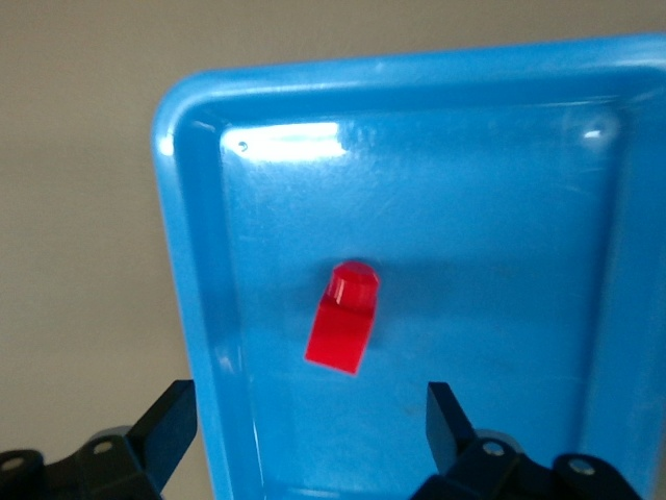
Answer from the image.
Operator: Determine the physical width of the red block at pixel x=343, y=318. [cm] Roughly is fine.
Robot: About 3 cm.
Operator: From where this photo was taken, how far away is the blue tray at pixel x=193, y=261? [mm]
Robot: About 223 mm from the camera.
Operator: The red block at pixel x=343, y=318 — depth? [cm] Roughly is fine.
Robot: Around 21 cm.
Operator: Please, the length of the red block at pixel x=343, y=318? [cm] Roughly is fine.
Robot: I'd guess 6 cm.
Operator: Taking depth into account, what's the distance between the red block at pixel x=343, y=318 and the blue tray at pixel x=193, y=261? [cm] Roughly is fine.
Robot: 9 cm or so.
